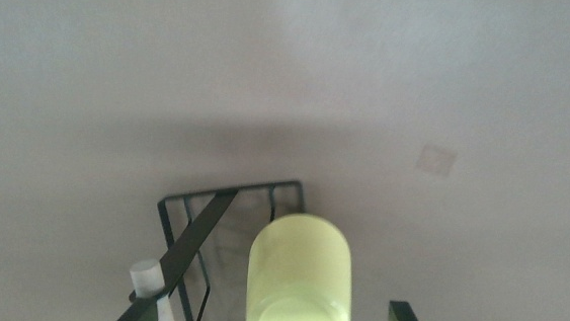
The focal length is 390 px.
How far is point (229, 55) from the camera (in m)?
0.330
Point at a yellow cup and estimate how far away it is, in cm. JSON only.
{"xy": [298, 301], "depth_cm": 21.1}
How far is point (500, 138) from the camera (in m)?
0.332
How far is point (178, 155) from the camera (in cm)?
35.4
